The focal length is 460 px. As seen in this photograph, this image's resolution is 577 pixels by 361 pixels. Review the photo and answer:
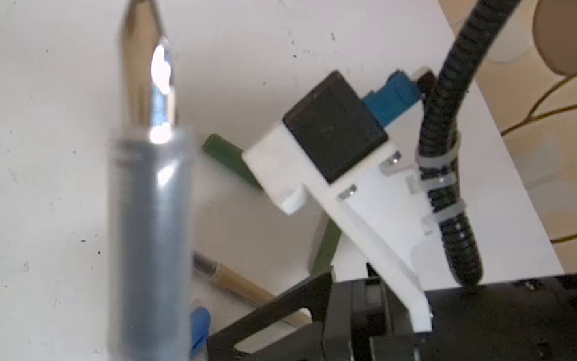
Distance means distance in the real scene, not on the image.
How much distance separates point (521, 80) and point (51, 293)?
25.28 inches

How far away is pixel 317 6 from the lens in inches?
18.71

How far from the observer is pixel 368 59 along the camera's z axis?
1.641 ft

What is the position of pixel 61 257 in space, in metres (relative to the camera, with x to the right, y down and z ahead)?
(-0.114, 0.036, 0.211)

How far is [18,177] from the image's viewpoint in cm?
21.1

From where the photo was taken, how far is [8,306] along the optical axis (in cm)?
18.3

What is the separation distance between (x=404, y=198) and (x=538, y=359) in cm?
6.5

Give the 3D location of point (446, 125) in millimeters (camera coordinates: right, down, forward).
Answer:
(51, -16, 187)

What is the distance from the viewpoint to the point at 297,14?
0.45 metres

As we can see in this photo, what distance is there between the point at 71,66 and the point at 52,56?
0.01m

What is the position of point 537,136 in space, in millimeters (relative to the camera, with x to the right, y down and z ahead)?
(284, -42, 687)

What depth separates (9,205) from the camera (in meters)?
0.20

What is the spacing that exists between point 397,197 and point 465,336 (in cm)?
5.2

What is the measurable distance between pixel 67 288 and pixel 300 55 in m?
0.29

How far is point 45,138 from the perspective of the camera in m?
0.23

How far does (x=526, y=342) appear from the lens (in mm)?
178

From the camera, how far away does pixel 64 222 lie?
0.721 ft

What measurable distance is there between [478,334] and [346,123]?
83mm
